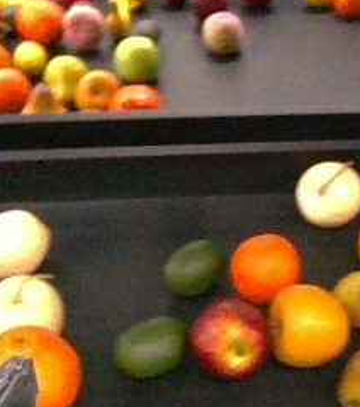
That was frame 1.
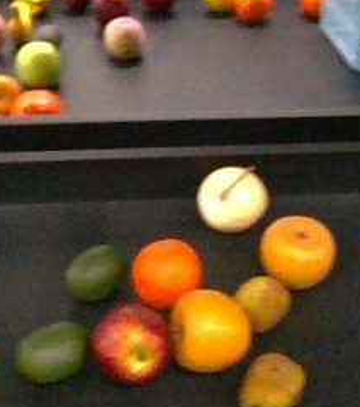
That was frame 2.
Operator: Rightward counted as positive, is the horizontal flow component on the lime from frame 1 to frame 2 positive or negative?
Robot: negative
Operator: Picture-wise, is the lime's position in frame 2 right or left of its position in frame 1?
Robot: left
